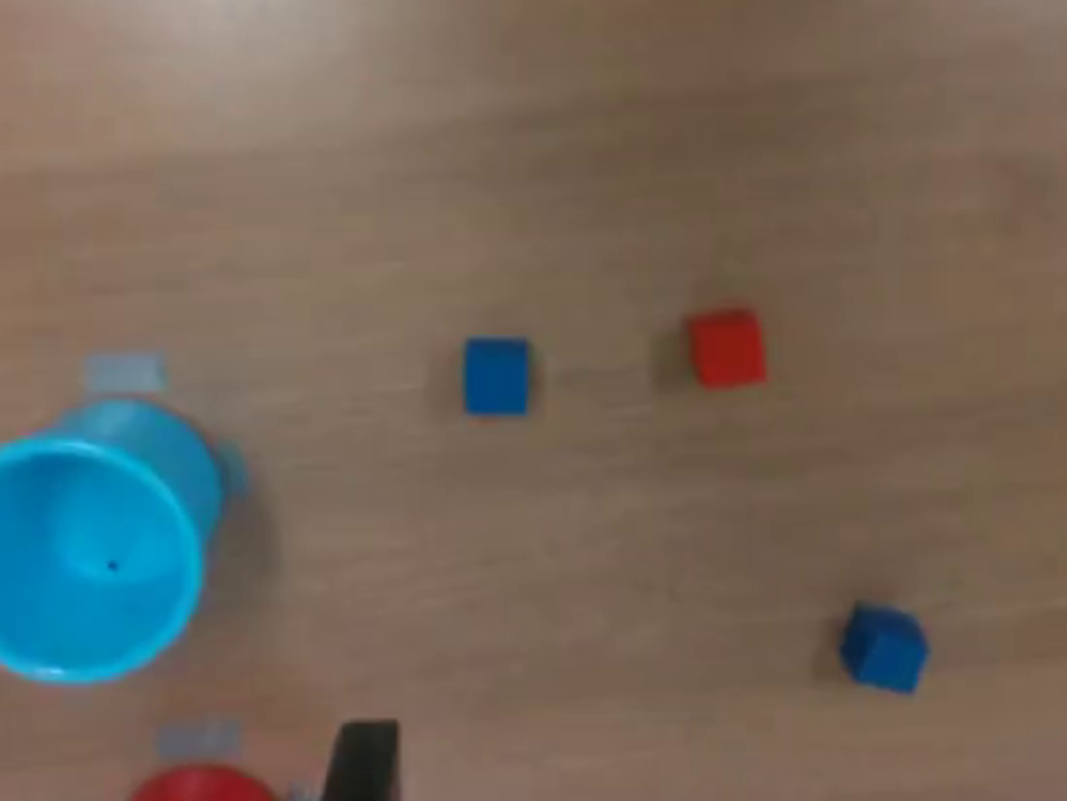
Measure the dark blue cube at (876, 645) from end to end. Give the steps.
Real size: about 3.4 cm
Opposite edges: (845, 638), (926, 658)
Size in the image = sqrt((926 - 845)^2 + (658 - 638)^2) = 83 px
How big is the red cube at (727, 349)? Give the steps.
Real size: about 3.1 cm
Opposite edges: (721, 312), (733, 386)
Size in the image = sqrt((733 - 721)^2 + (386 - 312)^2) = 75 px
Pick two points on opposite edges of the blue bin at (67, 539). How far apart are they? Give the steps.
Real size: about 9.5 cm
Opposite edges: (30, 436), (144, 664)
Size in the image = sqrt((144 - 30)^2 + (664 - 436)^2) = 255 px
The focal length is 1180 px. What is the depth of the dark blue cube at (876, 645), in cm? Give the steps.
Depth = focal length * real size / size in the image = 1180 * 3.4 / 83 = 48.3 cm
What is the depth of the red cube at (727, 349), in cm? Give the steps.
Depth = focal length * real size / size in the image = 1180 * 3.1 / 75 = 48.8 cm
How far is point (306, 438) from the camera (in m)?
0.51
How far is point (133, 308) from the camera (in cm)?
49.7
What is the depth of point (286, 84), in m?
0.47
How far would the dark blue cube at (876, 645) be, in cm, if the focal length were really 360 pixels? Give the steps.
Depth = focal length * real size / size in the image = 360 * 3.4 / 83 = 14.7 cm
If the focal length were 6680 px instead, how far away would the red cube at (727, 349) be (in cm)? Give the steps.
Depth = focal length * real size / size in the image = 6680 * 3.1 / 75 = 276.1 cm
